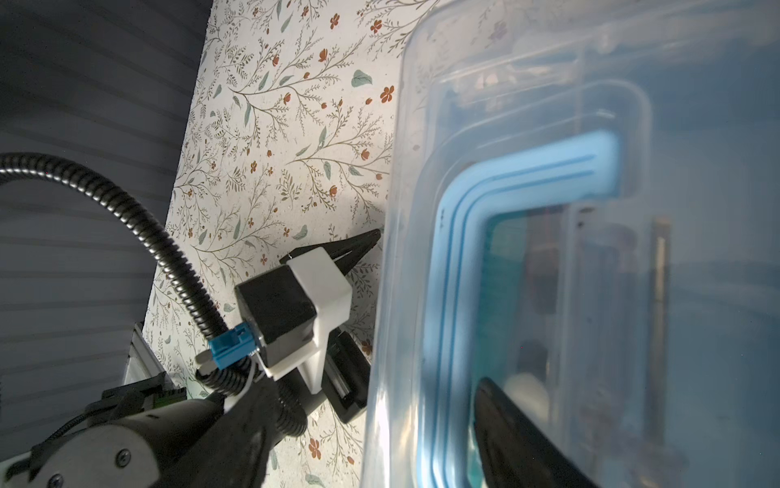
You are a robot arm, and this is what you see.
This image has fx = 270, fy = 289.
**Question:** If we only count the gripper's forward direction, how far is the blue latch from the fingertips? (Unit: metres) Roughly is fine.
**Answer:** I'd say 0.03 m.

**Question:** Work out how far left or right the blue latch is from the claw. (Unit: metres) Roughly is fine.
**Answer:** It's 0.06 m to the left.

